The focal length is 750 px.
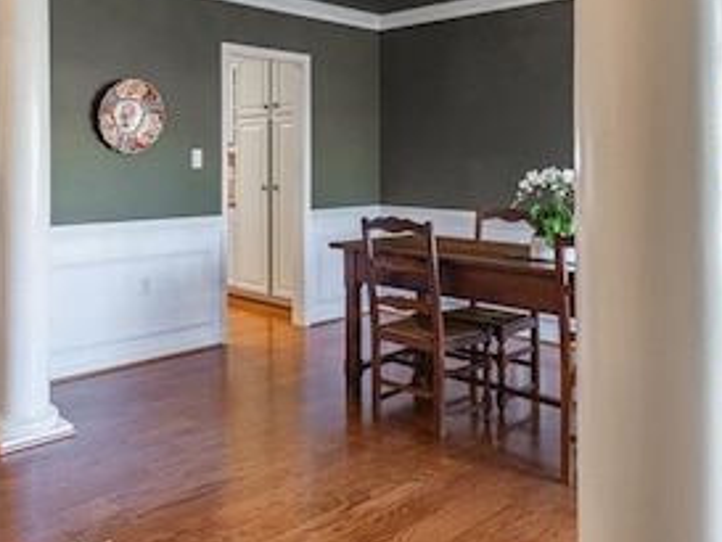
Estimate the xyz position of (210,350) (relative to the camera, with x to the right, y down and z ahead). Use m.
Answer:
(-1.01, 0.51, 4.94)

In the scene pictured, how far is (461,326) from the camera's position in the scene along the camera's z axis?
12.4 feet

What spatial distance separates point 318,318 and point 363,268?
1.81 m

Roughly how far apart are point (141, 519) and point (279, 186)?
12.8 ft

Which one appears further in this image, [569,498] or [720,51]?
[569,498]

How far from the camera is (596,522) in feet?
4.52

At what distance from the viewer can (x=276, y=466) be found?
3.19m

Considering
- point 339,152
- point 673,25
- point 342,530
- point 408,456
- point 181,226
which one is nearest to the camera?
point 673,25

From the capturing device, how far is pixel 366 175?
6.05 meters

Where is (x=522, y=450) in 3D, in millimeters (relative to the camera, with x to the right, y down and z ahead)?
(653, 741, 3507)

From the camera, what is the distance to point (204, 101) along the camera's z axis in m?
4.77

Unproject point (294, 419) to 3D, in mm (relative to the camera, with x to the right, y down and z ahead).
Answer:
(-347, 696, 3750)

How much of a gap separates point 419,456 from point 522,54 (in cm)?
308

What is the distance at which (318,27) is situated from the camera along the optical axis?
5504mm

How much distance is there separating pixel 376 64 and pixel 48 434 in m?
3.95

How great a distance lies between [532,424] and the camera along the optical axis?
3.82 metres

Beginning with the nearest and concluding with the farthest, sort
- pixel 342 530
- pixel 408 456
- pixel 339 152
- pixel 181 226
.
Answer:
pixel 342 530
pixel 408 456
pixel 181 226
pixel 339 152

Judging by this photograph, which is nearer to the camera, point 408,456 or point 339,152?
point 408,456

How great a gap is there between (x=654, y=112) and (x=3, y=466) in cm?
283

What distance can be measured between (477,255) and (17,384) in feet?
7.20

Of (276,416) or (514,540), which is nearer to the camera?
(514,540)

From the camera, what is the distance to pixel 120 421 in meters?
3.59

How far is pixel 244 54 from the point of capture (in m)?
5.02
